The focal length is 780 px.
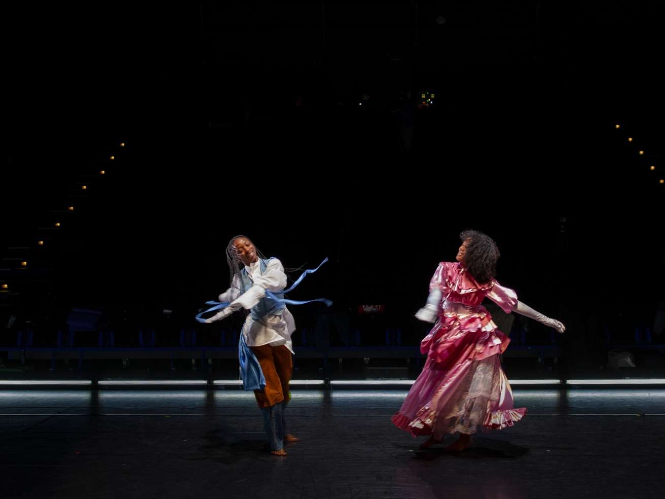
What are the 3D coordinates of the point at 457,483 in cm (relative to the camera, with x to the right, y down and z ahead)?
(79, 148, 495)

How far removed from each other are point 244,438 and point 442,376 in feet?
5.58

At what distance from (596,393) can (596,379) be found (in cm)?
53

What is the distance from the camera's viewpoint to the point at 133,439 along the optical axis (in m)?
6.31

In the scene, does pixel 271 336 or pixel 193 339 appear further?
pixel 193 339

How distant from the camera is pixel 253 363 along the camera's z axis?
5.81 metres

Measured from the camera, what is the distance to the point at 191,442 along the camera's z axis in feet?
20.3

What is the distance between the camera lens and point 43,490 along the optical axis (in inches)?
193

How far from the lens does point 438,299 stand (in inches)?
232

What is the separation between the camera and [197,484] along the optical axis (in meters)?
4.99

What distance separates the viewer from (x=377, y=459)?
18.3 feet

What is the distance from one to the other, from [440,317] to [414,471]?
1205 mm

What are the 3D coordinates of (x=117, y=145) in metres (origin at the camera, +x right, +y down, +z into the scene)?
(-4.29, -2.07, 15.64)

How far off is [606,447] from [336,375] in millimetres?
3966

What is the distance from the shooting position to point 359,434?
6446 mm

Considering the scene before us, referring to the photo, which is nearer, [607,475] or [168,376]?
[607,475]

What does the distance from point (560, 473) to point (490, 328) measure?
45.0 inches

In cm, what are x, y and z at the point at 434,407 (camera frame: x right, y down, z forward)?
(74, 116, 572)

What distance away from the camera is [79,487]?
498 centimetres

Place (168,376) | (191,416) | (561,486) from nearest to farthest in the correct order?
(561,486) < (191,416) < (168,376)

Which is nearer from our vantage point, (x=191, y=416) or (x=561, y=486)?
(x=561, y=486)

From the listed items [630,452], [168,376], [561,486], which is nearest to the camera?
[561,486]

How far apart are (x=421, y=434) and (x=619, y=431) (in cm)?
185
